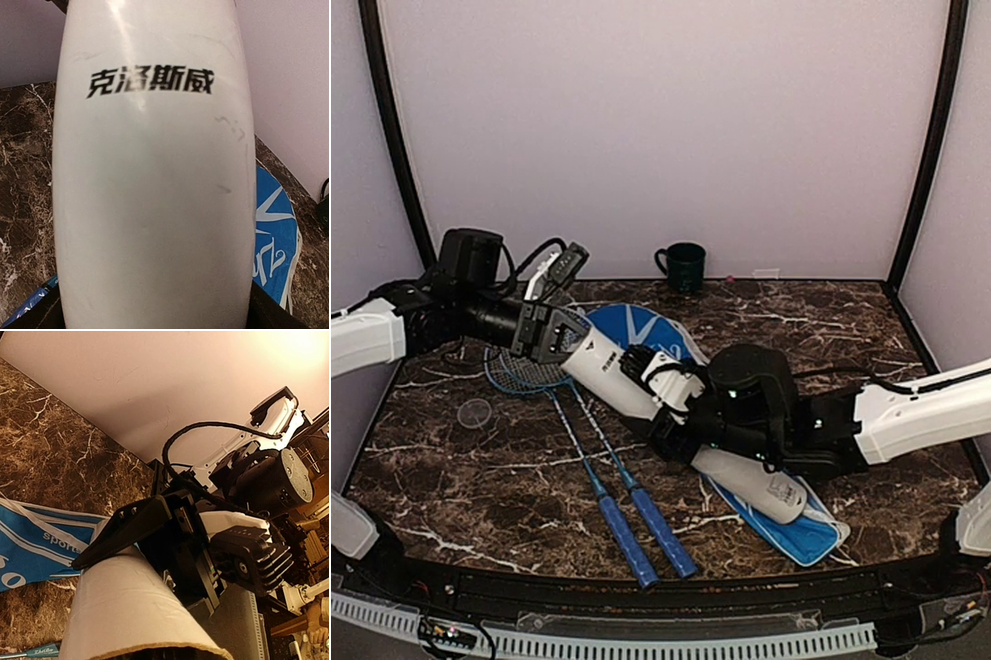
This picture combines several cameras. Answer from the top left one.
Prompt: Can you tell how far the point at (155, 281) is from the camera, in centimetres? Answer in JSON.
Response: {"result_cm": 4.9}

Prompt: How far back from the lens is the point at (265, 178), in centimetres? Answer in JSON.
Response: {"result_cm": 46.2}

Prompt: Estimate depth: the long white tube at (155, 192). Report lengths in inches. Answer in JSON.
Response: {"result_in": 1.9}

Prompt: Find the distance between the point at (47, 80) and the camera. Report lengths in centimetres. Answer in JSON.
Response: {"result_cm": 54.1}

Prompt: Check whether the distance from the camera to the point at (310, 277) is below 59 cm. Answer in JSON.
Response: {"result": true}

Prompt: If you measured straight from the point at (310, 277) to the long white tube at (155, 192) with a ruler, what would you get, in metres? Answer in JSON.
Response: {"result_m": 0.449}

